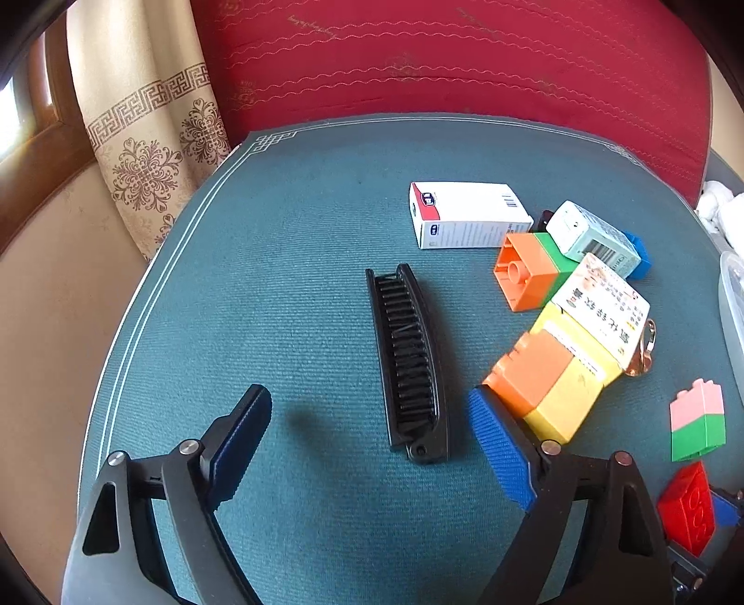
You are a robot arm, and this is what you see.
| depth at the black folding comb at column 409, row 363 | 11.6 centimeters |
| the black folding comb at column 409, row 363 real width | 2.4 centimeters |
